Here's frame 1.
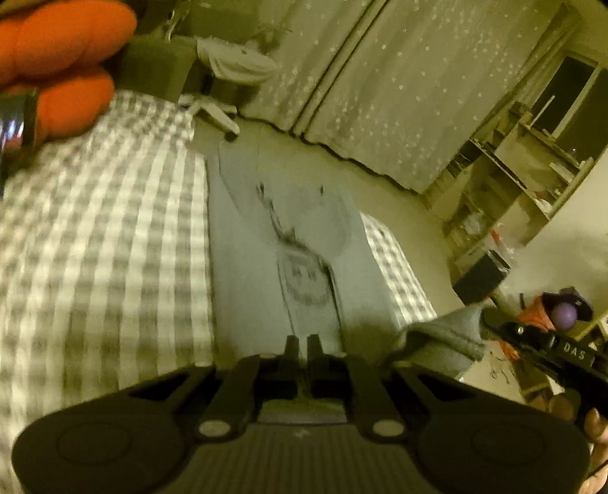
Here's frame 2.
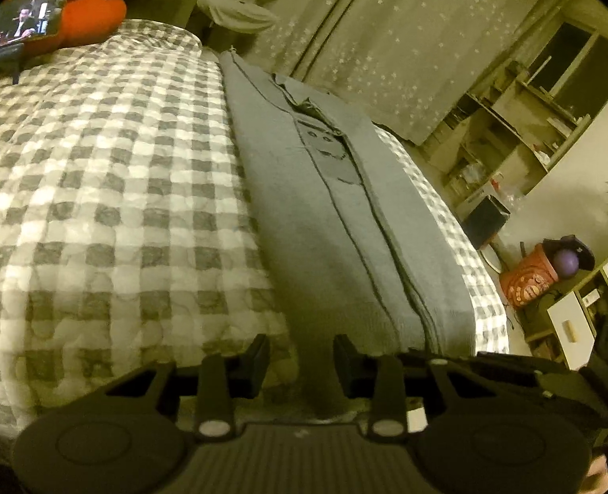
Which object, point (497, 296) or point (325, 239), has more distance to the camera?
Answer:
point (497, 296)
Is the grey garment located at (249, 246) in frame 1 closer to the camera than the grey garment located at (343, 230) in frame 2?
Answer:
nope
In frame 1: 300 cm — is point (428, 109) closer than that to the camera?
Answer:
yep
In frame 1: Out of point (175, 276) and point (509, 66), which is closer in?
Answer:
point (175, 276)
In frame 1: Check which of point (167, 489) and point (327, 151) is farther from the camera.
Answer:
point (327, 151)
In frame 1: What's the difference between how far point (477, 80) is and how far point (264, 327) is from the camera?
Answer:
around 140.2 cm
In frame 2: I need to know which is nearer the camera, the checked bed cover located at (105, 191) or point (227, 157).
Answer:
the checked bed cover located at (105, 191)
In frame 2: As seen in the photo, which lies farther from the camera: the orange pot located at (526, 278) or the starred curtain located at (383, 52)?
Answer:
the starred curtain
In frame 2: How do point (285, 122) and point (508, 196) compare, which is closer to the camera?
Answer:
point (285, 122)
